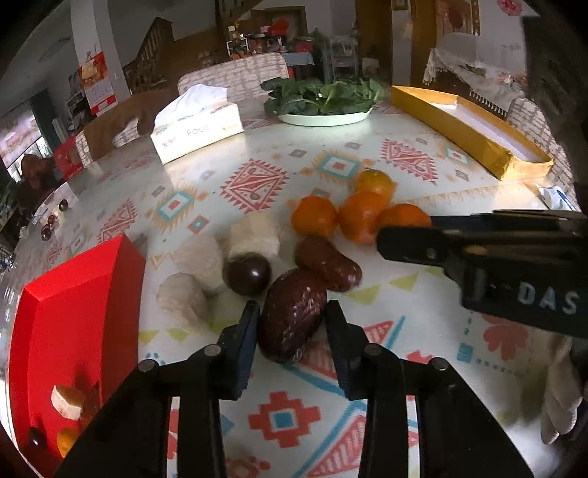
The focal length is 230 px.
- the spot at [125, 169] distance from viewpoint: 33.2 centimeters
- est. distance the spot at [242, 131] to the spot at [243, 141]: 3.5 centimeters
- Euclidean the spot at [458, 123]–the spot at [142, 89]: 371.9 centimeters
- depth to the spot at [243, 141]: 30.2 centimeters
- estimated depth of the spot at [242, 131]: 32.0 centimeters
- farther from camera (the spot at [142, 89] vs the spot at [321, 378]): the spot at [142, 89]
